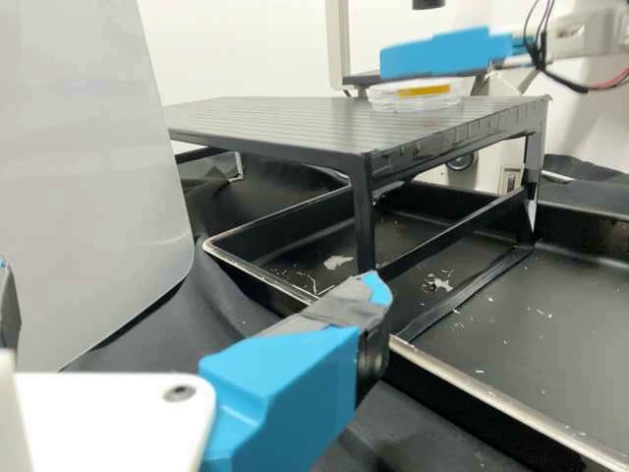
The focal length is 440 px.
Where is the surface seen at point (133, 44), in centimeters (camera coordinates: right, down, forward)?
(-14.2, -15.2, 35.2)

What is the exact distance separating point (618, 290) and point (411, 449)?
0.24 m

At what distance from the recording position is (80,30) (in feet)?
1.02

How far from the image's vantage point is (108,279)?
351 mm

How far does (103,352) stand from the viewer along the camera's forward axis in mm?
344

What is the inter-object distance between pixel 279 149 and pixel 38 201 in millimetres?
164

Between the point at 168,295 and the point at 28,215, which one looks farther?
the point at 168,295

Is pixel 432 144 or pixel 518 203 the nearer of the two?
pixel 432 144

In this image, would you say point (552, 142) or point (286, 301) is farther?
point (552, 142)

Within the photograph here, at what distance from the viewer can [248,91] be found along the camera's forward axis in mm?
1072

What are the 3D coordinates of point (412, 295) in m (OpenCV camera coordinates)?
(0.087, 0.051, 0.384)

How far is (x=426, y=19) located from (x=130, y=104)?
2.026 ft

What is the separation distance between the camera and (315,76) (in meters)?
1.03

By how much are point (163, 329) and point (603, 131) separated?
700 millimetres

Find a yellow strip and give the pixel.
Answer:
(424,89)

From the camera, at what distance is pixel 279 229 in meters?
0.48

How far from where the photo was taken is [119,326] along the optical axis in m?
0.36

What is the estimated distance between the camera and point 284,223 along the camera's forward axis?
0.48m
